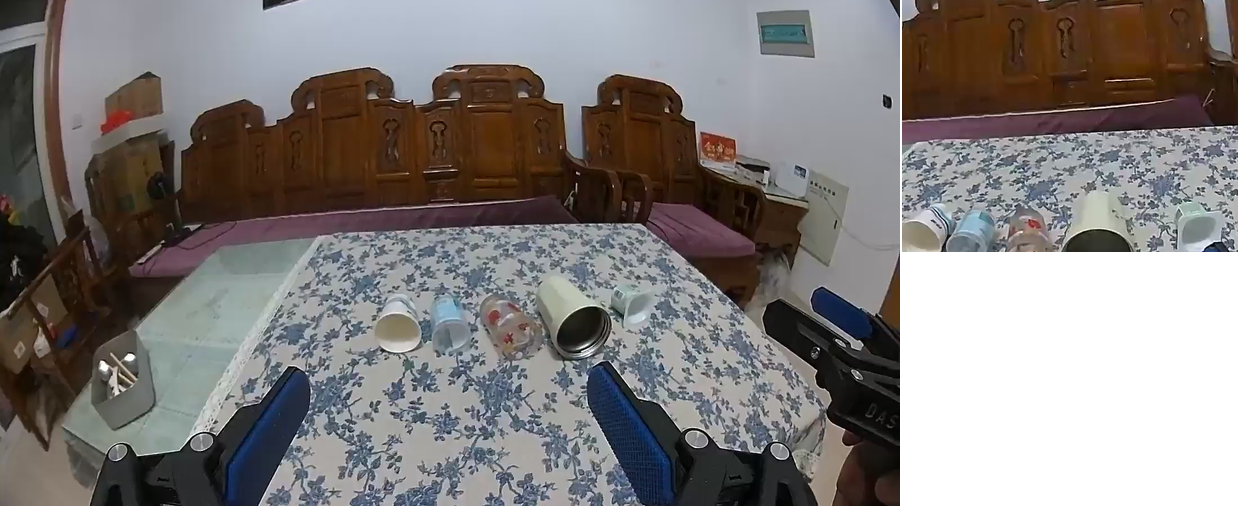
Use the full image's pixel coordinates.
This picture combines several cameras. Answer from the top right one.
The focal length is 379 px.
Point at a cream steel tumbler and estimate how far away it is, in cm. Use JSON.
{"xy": [1096, 240], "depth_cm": 46.8}
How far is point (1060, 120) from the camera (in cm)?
143.4
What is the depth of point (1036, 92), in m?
1.62
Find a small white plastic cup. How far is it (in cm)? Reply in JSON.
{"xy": [1197, 226], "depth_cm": 46.9}
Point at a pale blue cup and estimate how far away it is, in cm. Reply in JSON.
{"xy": [969, 234], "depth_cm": 51.1}
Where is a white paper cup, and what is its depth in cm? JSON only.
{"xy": [926, 232], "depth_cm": 53.6}
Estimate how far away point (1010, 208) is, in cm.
66.5
